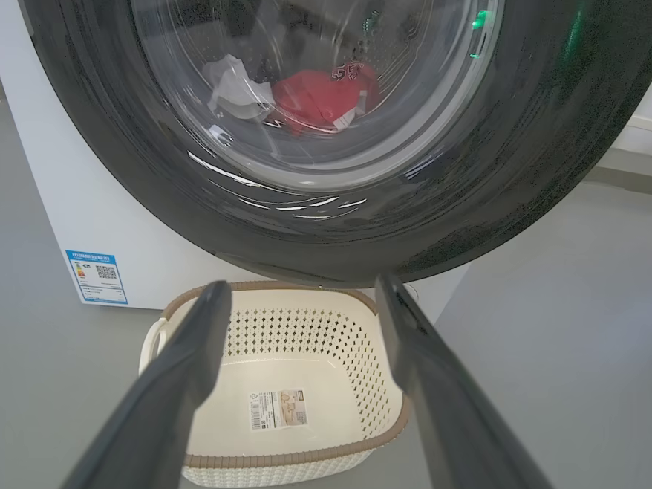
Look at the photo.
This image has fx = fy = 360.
Compared to 9.9 cm, is the red garment wider?
no

Next: the red garment or the cream basket, which is closer to the camera?
the red garment

Find the real distance, not the image one, between the red garment at [322, 98] and the cream basket at [302, 337]. In cm, please. No need to be exact.
33 cm

